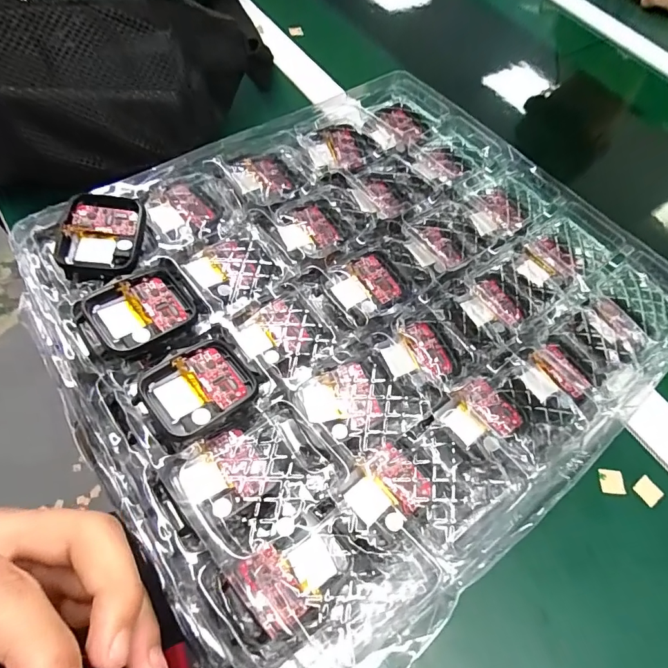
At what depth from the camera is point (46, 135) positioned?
1.074 feet

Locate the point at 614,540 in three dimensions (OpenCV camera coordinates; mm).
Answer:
(176, 130, 252)

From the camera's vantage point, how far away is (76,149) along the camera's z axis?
0.338 metres

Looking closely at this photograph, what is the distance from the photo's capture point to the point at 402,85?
0.327 m

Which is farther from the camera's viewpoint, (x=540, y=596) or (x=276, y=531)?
(x=540, y=596)

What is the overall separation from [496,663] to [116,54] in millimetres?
470

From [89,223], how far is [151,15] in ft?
0.713

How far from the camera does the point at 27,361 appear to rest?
100.9cm

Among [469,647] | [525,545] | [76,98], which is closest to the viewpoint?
[469,647]

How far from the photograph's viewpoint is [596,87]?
926 millimetres

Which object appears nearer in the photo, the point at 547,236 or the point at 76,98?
the point at 547,236

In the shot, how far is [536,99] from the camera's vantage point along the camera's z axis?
0.994m

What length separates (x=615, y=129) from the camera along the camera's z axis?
3.172ft

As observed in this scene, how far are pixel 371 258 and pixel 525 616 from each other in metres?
0.222

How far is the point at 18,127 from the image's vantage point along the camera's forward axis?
12.64 inches

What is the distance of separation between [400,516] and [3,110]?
37.2 cm

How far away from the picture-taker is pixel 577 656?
0.716 ft

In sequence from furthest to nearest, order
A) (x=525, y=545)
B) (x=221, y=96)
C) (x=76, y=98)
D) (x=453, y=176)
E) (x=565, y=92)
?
(x=565, y=92) → (x=221, y=96) → (x=76, y=98) → (x=453, y=176) → (x=525, y=545)

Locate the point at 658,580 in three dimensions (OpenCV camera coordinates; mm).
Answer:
(196, 150, 241)

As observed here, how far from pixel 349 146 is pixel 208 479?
0.225m

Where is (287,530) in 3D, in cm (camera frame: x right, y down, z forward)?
(-1.8, 8.0, 16.6)

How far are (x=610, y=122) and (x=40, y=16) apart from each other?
3.511 feet

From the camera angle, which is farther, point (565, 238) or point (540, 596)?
point (565, 238)
